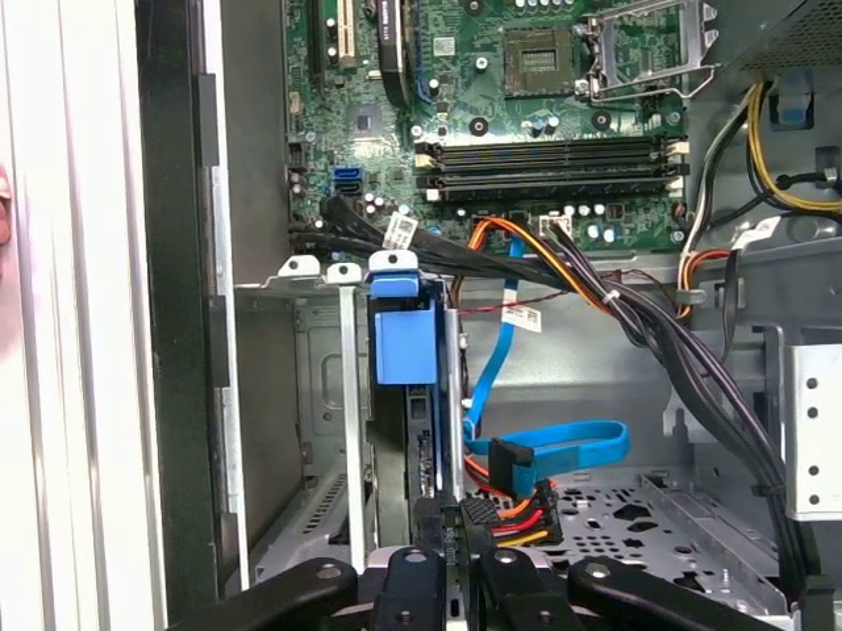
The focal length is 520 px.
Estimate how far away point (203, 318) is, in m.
0.175
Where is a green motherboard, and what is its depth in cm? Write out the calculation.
Pixel: (495, 112)
Edges: (288, 125), (683, 125)
Apparent span = 683 - 288 = 395 px
Real span ≈ 24.5 cm
Distance from the camera = focal length * real span / apparent span = 520 * 24.5 / 395 = 32.3 cm
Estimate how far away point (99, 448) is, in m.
0.361
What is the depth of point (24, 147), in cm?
36.1
